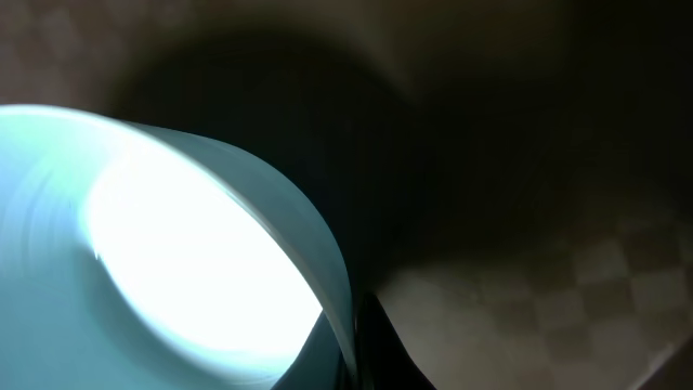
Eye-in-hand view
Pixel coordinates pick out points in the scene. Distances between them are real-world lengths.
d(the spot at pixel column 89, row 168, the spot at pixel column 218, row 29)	7cm.
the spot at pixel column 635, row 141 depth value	8cm.
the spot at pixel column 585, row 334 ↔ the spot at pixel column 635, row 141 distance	6cm.
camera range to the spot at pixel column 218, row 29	9cm.
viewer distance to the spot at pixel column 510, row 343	11cm.
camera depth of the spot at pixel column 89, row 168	12cm.
